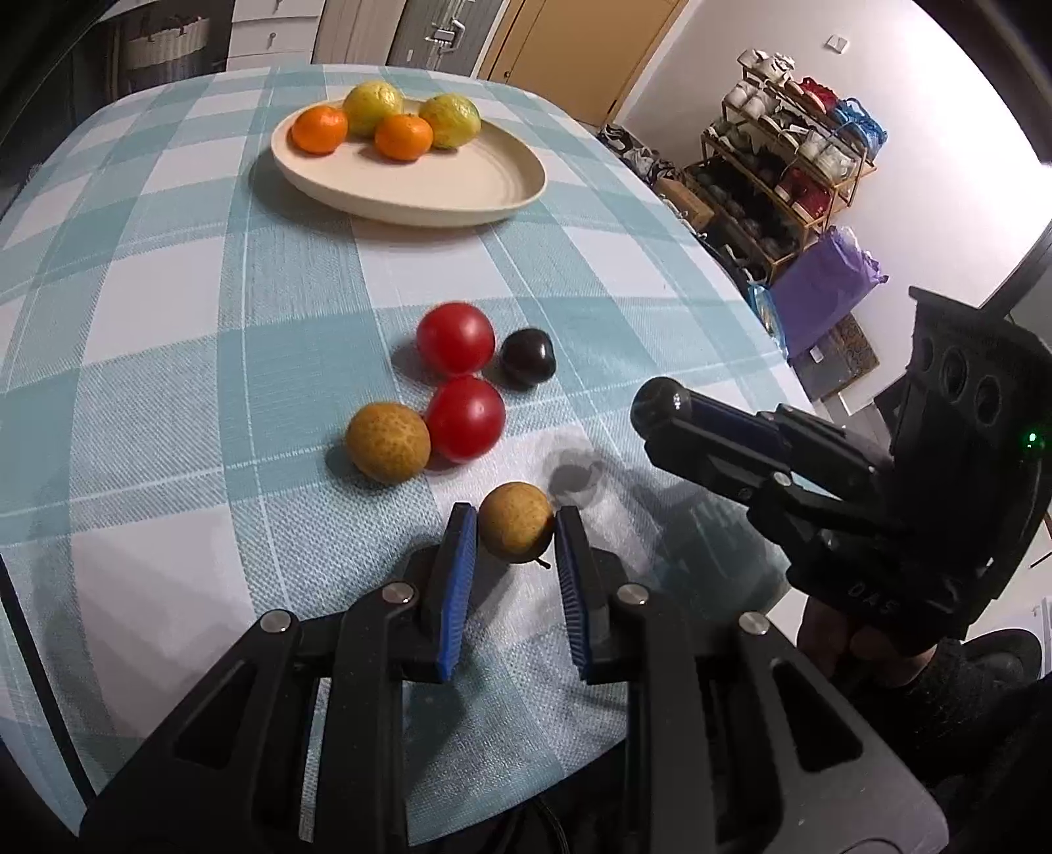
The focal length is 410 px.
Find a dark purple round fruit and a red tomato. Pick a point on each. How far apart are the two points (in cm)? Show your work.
Dark purple round fruit: at (527, 354), depth ≈ 19.7 cm
Red tomato: at (465, 410), depth ≈ 15.7 cm
Gap in the image plane ≈ 3.7 cm
Depth gap = 19.7 − 15.7 = 4.0 cm
Straight-line distance = √(gap in the image plane² + depth gap²) = √(3.7² + 4.0²) = 5.4 cm
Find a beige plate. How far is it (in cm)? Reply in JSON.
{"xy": [480, 182], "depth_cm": 30.0}
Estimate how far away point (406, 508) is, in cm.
15.7
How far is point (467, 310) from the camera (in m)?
0.180
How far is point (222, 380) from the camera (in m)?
0.149
